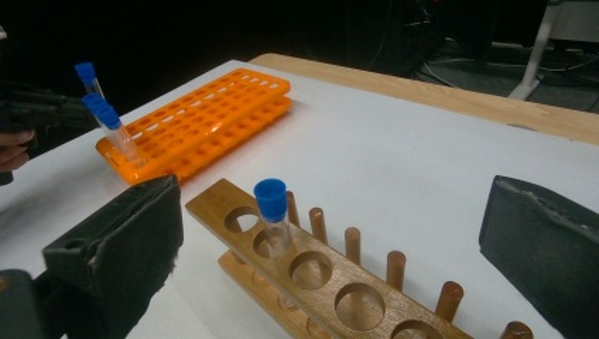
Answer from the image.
lens-to-pixel x=483, y=102 distance: 16.9 inches
proximity winner pixel x=425, y=222 vs pixel x=291, y=319: pixel x=291, y=319
distance from camera to pixel x=584, y=129: 14.0 inches
depth at pixel x=596, y=102: 52.3 inches
depth of pixel x=483, y=38: 58.2 inches
Euclidean pixel x=483, y=102–pixel x=483, y=38: 52.7 inches
camera depth of pixel x=263, y=84: 17.6 inches
pixel x=584, y=129 / pixel x=596, y=102 distance: 54.7 inches
